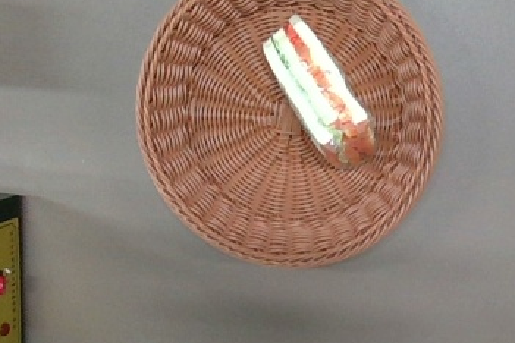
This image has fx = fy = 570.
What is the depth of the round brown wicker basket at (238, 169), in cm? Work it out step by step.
Physical size ≈ 29.0 cm
Opposite edges: (137, 110), (440, 110)
Size in pixels = 440 - 137 = 303 px
Distance = focal length * physical size / size in pixels = 570 * 29.0 / 303 = 54.6 cm
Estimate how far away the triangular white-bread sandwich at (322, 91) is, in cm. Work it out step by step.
Physical size ≈ 5.0 cm
Opposite edges: (294, 110), (343, 78)
Size in pixels = sqrt((343 - 294)^2 + (110 - 78)^2) = 59 px
Distance = focal length * physical size / size in pixels = 570 * 5.0 / 59 = 48.3 cm
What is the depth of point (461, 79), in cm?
58.7
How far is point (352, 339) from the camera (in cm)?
65.2
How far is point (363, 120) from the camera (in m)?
0.472
